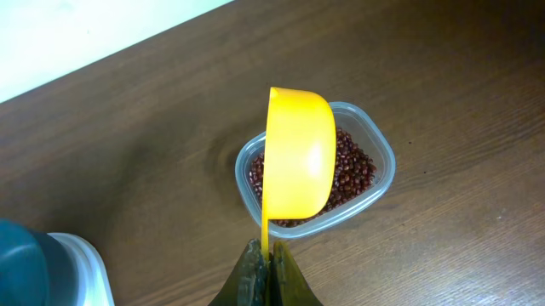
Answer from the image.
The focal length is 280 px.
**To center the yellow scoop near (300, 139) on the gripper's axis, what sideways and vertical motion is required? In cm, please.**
1.1 cm right, then 3.5 cm up.

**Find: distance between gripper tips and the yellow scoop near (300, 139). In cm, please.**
About 4.1 cm.

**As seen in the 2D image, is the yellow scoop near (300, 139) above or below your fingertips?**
Above.

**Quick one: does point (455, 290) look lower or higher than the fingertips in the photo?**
Lower.

